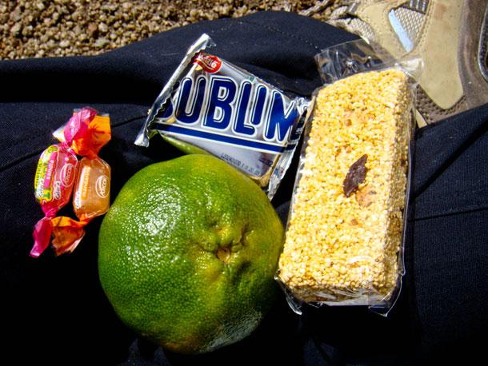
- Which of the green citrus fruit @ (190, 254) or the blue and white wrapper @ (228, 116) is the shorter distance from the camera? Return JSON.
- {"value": "green citrus fruit"}
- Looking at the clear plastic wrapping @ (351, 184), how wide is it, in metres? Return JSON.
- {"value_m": 0.047}
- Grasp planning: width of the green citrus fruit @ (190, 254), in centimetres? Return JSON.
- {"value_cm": 7.6}
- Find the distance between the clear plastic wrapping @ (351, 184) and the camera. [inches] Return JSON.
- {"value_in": 12.2}
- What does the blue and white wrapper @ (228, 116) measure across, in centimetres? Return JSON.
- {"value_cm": 4.0}
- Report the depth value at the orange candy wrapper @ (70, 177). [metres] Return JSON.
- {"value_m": 0.308}
